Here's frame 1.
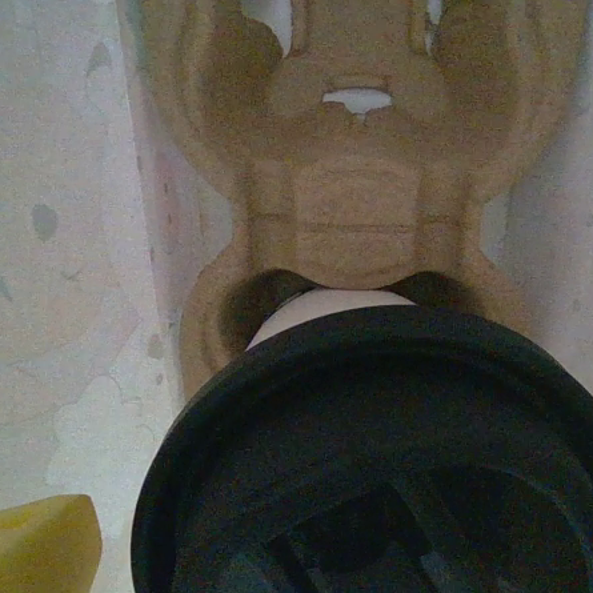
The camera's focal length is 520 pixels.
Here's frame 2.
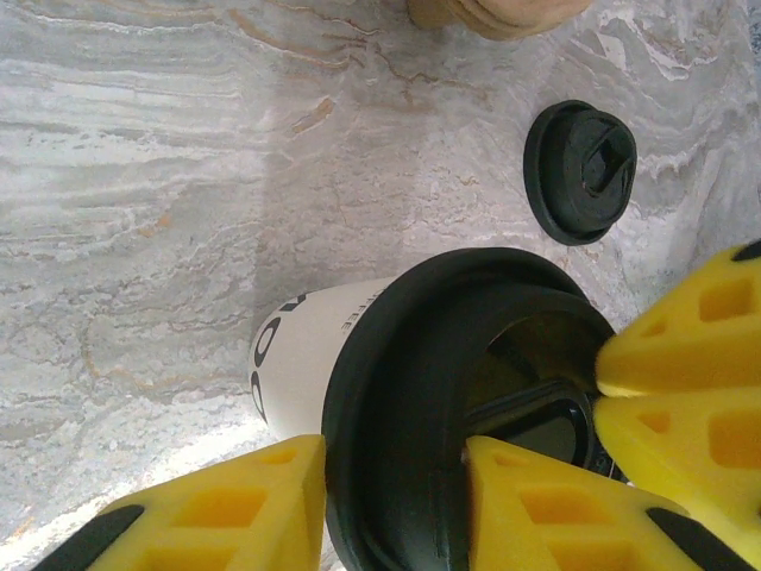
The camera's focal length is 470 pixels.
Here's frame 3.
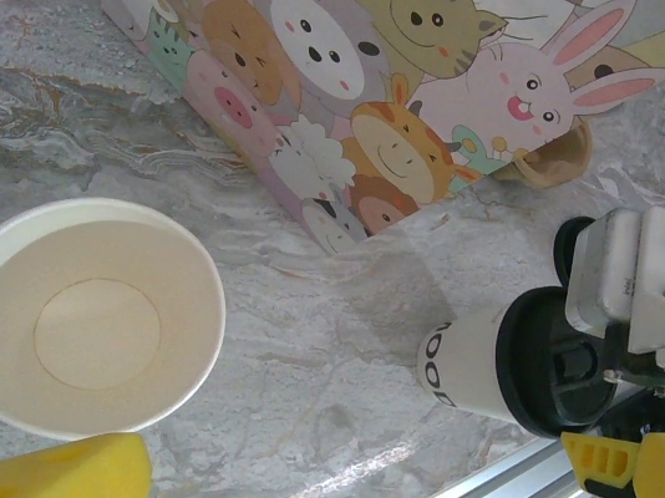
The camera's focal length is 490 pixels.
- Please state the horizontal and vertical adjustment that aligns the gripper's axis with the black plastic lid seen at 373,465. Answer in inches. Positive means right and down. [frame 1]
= [+0.2, -0.7]
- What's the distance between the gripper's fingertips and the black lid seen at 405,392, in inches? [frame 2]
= 0.6
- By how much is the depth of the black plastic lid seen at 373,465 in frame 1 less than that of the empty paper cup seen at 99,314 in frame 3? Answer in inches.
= 7.3
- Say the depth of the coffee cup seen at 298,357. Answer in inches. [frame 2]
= 5.5
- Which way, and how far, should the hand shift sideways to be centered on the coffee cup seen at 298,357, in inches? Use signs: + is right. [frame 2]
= -1.1
